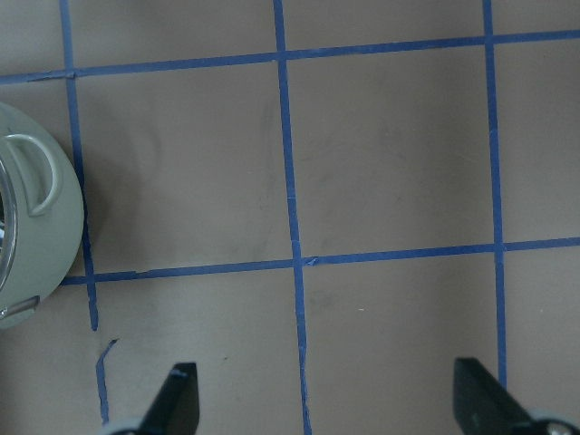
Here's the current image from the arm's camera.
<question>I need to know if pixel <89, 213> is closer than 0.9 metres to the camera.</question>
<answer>Yes</answer>
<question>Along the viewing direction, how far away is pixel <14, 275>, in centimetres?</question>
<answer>36.8 centimetres</answer>
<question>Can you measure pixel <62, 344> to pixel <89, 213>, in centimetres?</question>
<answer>16.3 centimetres</answer>
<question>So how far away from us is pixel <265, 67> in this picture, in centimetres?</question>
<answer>47.2 centimetres</answer>
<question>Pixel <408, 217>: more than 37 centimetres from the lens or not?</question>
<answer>Yes</answer>
